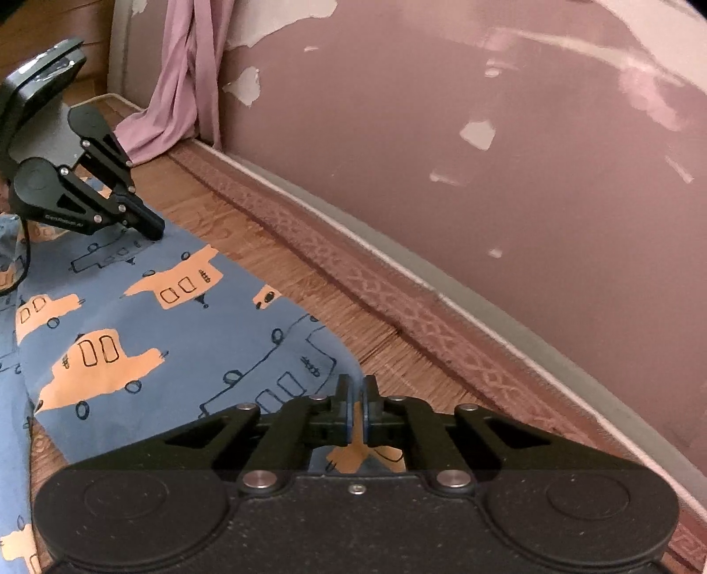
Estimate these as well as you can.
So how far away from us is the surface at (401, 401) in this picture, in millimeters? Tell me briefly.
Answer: In this image, the depth of the surface at (401, 401) is roughly 105 millimeters.
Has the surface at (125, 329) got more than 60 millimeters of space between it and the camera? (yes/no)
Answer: Yes
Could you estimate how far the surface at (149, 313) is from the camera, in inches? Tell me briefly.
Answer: The z-distance from the camera to the surface at (149, 313) is 6 inches.
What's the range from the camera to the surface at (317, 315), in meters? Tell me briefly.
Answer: The depth of the surface at (317, 315) is 0.21 meters.
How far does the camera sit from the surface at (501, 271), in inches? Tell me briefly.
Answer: The camera sees the surface at (501, 271) at a depth of 10 inches.
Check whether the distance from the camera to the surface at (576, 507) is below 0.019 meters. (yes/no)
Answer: No
